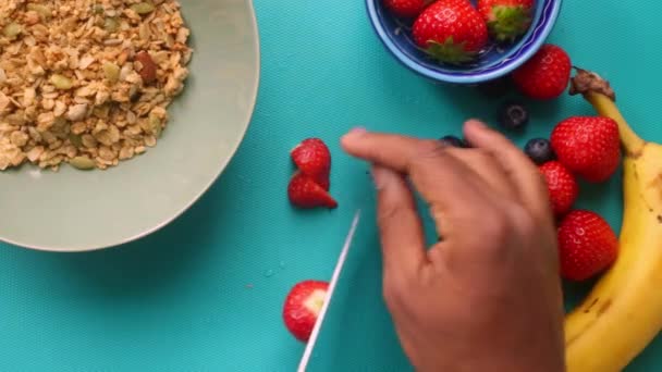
What's the 3D distance the banana stem near (616,115) to the halved strawberry near (304,307) (cm)? A rough figure will do. Format: JSON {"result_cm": 19}
How far is point (303,99) from me, looking through this camera (cm)? A rough figure will do. Format: JSON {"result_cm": 65}
Estimate the distance that separates the strawberry near (588,146) and point (439,94). Use cm. A rough figure will do. Format: JSON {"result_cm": 8}
Distance of the strawberry near (588,146) from the lens (cm)? A rough figure will do. Format: JSON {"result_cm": 62}
